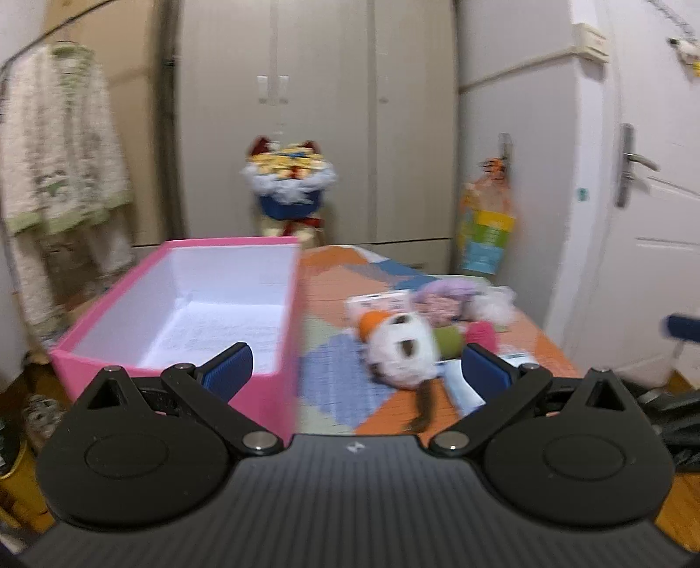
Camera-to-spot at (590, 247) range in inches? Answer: 26.8
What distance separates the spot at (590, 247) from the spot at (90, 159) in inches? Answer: 62.6
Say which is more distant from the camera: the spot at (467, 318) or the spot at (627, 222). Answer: spot at (627, 222)
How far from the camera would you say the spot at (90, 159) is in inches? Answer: 32.7
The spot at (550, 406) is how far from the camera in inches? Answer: 3.0
